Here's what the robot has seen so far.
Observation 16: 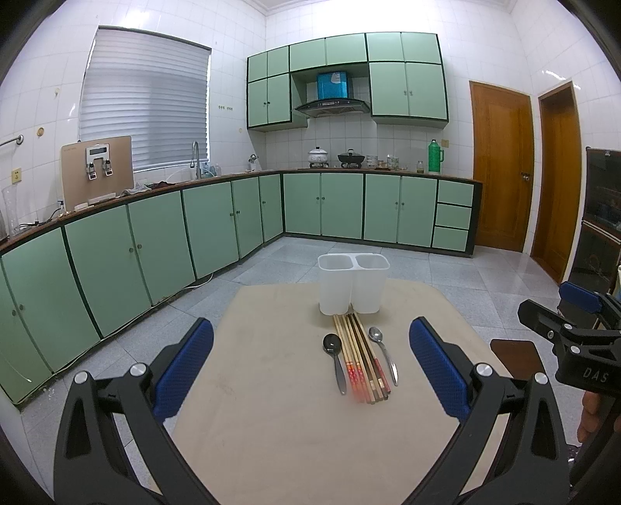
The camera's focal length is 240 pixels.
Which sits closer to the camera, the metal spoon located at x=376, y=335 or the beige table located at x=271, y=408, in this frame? the beige table
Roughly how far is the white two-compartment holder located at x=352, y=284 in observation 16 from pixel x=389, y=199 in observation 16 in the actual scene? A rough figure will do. 195 centimeters
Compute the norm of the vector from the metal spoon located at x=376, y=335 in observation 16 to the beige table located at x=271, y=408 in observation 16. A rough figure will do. 25 centimeters
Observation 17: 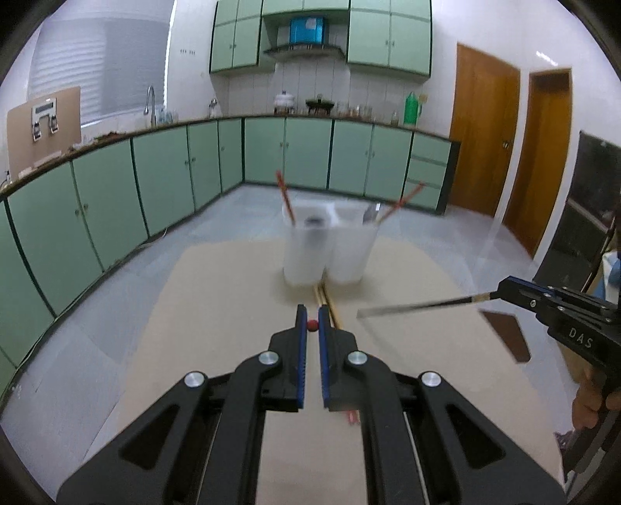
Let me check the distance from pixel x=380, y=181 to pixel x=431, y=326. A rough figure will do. 201 centimeters
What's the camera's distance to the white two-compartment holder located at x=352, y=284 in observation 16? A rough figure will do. 49 centimeters
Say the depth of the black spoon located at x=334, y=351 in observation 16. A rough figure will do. 41 centimeters
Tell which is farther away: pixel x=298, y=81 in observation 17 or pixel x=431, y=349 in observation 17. pixel x=298, y=81 in observation 17
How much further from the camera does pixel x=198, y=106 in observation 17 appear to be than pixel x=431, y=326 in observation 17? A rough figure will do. 171 centimeters
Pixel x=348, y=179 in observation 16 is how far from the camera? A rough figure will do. 231 centimeters
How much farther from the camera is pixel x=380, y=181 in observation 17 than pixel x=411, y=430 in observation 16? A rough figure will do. 188 centimeters
